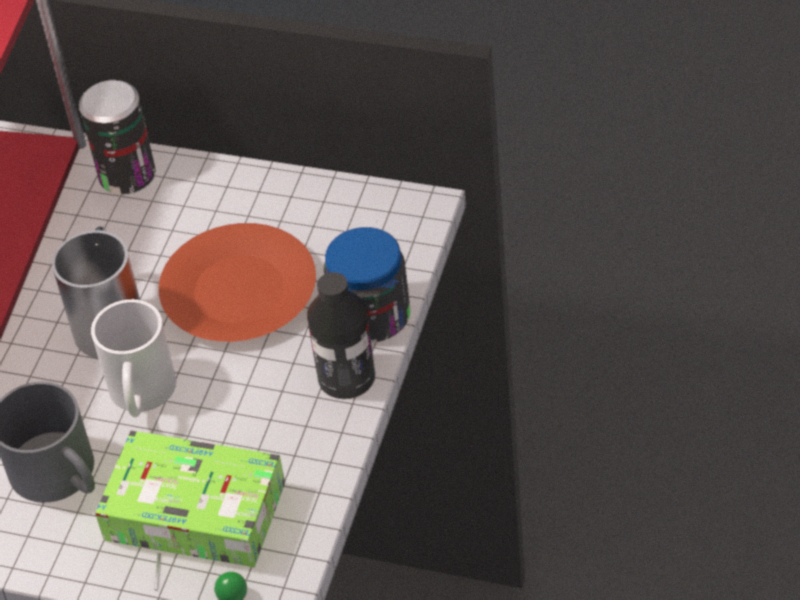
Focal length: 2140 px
When the spot at pixel [314, 68] and the box located at [191, 498] are compared by distance to the camera, the closer is the box located at [191, 498].
Relative to the camera, the spot at pixel [571, 82] sits at a depth of 3.83 meters.
The mug located at [134, 355] sits 2.15 meters from the camera.
In this image, the depth of the spot at pixel [328, 177] is roughly 2.42 meters.
Ranking the spot at pixel [18, 87] and the bottle located at [340, 339] by depth, the farther comes out as the spot at pixel [18, 87].
